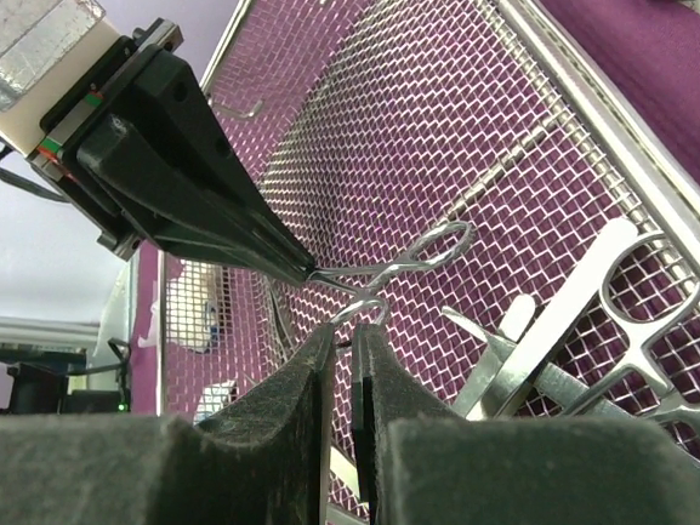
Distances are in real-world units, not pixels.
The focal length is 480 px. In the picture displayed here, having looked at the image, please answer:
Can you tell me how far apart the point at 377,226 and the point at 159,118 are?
0.109 meters

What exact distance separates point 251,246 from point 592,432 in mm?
215

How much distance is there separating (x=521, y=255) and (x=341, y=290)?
0.108 m

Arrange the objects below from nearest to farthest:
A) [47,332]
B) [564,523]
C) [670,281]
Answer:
[564,523] → [670,281] → [47,332]

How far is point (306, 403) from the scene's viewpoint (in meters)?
0.085

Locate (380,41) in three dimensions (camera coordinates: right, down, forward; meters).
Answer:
(0.017, -0.125, 0.270)

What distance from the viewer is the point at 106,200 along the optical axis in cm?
21.1

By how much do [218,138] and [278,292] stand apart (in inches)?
4.72

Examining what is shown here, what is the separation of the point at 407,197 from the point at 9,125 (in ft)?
0.515

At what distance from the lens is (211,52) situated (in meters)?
0.553

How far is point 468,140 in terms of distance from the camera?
0.657 ft

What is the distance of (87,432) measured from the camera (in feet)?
0.111

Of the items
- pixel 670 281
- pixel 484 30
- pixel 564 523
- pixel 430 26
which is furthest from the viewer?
pixel 430 26

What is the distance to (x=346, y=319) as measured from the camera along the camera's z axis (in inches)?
9.54

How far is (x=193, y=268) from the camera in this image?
374 millimetres

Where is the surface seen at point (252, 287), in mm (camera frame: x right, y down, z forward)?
(-69, 18, 343)

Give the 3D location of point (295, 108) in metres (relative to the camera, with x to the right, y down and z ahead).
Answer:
(-0.039, -0.112, 0.350)

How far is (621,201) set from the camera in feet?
0.457

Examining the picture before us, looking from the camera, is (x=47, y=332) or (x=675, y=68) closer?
(x=675, y=68)

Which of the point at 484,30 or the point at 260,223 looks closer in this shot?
the point at 484,30

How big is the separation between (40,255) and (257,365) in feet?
1.943

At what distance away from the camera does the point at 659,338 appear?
0.122m

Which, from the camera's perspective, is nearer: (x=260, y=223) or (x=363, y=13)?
(x=260, y=223)
